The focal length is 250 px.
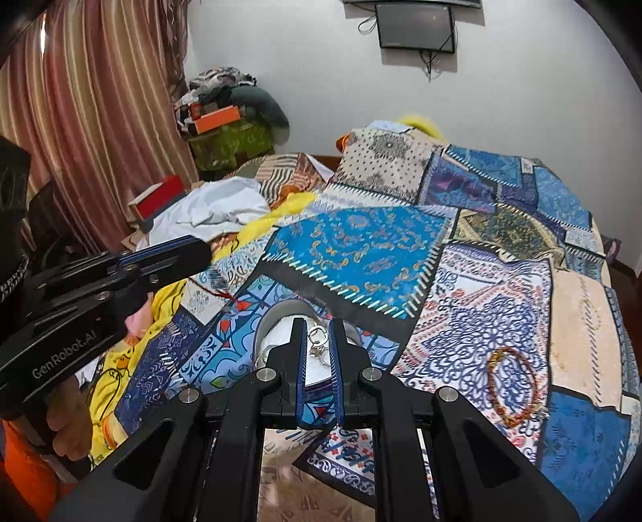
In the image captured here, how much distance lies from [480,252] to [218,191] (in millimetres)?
866

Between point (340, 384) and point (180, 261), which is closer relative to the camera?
point (340, 384)

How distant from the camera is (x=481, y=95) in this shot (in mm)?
839

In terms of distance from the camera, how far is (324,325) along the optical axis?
23.5 cm

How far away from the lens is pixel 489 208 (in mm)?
387

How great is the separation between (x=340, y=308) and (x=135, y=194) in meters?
1.756

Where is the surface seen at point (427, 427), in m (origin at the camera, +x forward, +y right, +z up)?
(0.060, 0.036, -0.051)

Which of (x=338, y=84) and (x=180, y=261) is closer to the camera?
(x=180, y=261)

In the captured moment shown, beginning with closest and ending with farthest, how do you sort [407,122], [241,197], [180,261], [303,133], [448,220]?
[180,261] → [448,220] → [241,197] → [407,122] → [303,133]

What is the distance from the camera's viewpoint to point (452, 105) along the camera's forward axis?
972 mm

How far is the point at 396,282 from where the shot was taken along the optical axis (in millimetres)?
283

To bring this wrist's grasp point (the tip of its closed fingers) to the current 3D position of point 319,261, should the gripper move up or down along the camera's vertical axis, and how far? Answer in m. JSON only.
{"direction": "up", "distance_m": 0.042}

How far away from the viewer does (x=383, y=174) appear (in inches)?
21.49

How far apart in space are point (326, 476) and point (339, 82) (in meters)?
1.639

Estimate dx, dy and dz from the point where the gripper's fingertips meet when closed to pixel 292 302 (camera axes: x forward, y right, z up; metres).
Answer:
(0.120, -0.022, -0.001)

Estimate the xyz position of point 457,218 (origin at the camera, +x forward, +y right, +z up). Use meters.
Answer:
(0.391, 0.263, 0.087)

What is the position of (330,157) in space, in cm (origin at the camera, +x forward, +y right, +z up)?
(94.3, 7.1, 44.3)

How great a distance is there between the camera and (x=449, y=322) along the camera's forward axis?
22.6cm

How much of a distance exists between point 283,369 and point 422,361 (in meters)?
0.148

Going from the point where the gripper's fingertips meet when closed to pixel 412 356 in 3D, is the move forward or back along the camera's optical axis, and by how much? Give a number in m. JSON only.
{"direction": "forward", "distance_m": 0.080}

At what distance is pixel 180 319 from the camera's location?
348mm

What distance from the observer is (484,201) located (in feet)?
1.652

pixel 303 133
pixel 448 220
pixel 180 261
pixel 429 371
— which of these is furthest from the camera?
pixel 303 133

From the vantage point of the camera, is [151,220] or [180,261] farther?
[151,220]

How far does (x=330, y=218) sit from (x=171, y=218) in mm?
637

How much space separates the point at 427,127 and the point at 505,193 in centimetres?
89.9

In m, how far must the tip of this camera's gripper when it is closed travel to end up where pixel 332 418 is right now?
0.088
